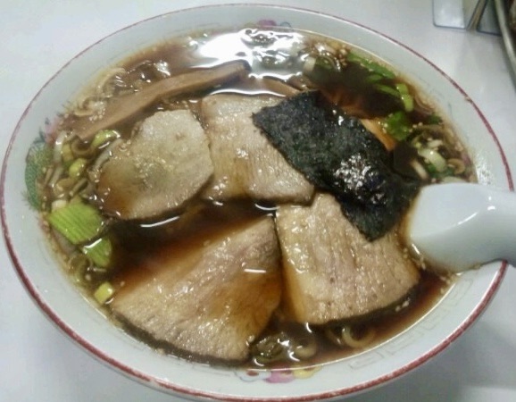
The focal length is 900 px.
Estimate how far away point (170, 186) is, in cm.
36.6
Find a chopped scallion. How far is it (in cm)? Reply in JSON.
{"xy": [77, 221], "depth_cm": 35.6}
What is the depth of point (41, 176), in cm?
36.4
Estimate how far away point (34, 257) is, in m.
0.334
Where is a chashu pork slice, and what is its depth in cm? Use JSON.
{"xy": [207, 294], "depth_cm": 34.2}
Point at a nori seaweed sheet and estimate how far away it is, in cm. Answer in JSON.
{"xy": [338, 159], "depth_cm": 36.4}
